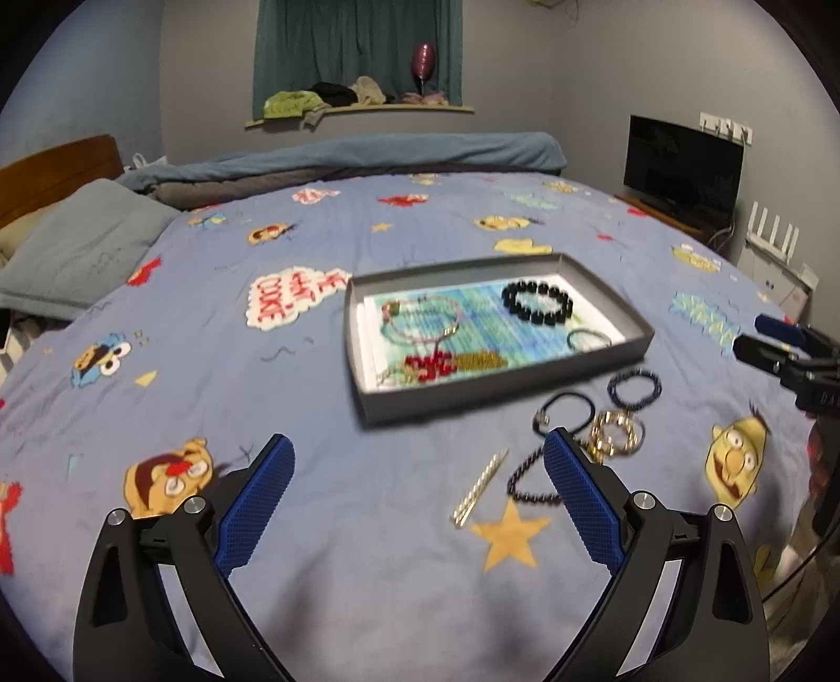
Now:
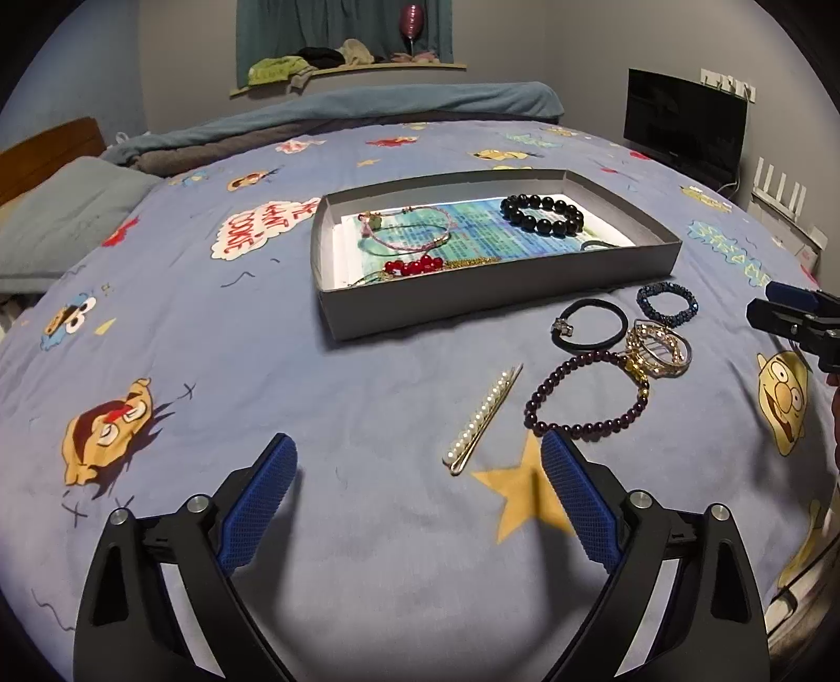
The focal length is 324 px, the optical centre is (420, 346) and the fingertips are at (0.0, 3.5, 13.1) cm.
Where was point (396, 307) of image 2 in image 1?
[417, 403]
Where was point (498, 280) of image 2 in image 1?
[496, 382]
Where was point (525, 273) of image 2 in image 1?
[517, 375]
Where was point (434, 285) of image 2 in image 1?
[447, 388]
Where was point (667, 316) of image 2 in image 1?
[630, 403]
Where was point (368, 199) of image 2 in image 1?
[388, 283]
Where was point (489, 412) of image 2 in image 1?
[482, 484]
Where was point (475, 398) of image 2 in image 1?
[473, 475]
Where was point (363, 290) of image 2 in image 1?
[394, 393]
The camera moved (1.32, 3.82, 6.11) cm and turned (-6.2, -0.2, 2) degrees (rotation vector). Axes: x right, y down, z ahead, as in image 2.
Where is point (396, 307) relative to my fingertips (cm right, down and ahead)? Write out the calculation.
Same point in image 1: (417, 403)
Lens distortion: small
Without the rotation = (417, 403) rotated by (6.2, 0.2, -2) degrees = (420, 367)
Disparity in y = 367 - 307 = 60 px
Pixels from centre = 367 - 346 = 21 px
Depth = (focal length * move down - pixels from centre * move ahead) / disparity = (324 * 3.82 - 21 * 6.11) / 60 = (1237.68 - 128.31) / 60 = 1109.37 / 60 = 18.5 cm
Right of the camera = (x - centre x) * depth / focal length = (396 - 420) * 18.5 / 324 = -1.4 cm
Down from the camera = (y - centre y) * depth / focal length = (307 - 346) * 18.5 / 324 = -2.2 cm
From the fingertips = (right, down, depth) - fingertips = (-1.4, -2.2, 18.5) - (0.0, 3.5, 13.1) = (-1.4, -5.7, 5.4) cm
Between the fingers? no
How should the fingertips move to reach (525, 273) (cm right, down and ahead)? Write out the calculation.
Same point in image 1: (517, 375)
Lens distortion: too large to triangulate
Depth ~ 18.3 cm
Right of the camera ~ 6.3 cm
Down from the camera ~ -4.4 cm
From the fingertips = (right, down, depth) - fingertips = (6.3, -4.4, 18.3) - (0.0, 3.5, 13.1) = (6.3, -7.9, 5.2) cm
Between the fingers? no
